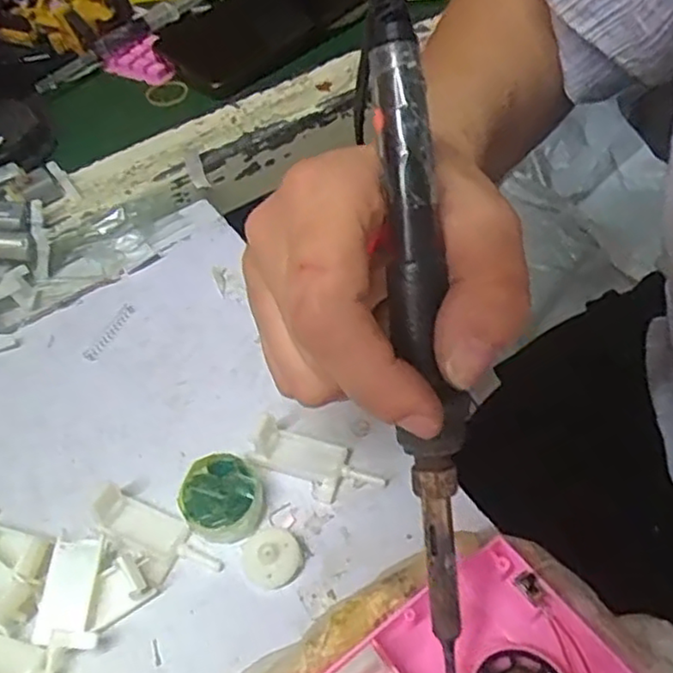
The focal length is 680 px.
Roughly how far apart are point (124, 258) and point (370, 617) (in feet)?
0.78

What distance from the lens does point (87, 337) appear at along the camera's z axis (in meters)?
0.34

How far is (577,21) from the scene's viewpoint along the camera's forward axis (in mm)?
300

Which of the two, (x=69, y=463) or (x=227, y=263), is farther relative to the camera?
(x=227, y=263)

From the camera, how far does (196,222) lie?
390mm

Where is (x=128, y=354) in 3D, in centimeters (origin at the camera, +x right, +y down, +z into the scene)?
(-10.5, 0.9, 33.7)

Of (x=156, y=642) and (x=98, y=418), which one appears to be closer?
(x=156, y=642)

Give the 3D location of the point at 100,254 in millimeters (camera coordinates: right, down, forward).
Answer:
(-133, -46, 373)

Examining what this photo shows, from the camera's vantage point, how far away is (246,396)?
0.32 meters

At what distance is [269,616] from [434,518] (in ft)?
0.33

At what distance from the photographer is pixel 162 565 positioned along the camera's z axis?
0.27m

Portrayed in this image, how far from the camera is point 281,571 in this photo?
0.26 meters

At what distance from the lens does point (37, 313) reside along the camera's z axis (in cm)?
35.5

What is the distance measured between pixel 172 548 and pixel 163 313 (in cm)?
12.8

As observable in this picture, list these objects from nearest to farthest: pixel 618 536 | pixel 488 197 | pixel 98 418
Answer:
1. pixel 488 197
2. pixel 98 418
3. pixel 618 536

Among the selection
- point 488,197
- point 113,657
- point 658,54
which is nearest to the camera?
point 488,197

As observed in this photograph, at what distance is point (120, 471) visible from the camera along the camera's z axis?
0.30 meters

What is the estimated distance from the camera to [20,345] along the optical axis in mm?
342

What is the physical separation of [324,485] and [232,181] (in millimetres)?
222

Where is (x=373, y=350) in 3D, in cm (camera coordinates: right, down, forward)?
(0.9, 0.3, 17.0)

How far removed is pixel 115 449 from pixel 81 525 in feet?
0.12

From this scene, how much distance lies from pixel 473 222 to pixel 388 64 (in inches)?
1.96

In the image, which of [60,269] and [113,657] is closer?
[113,657]
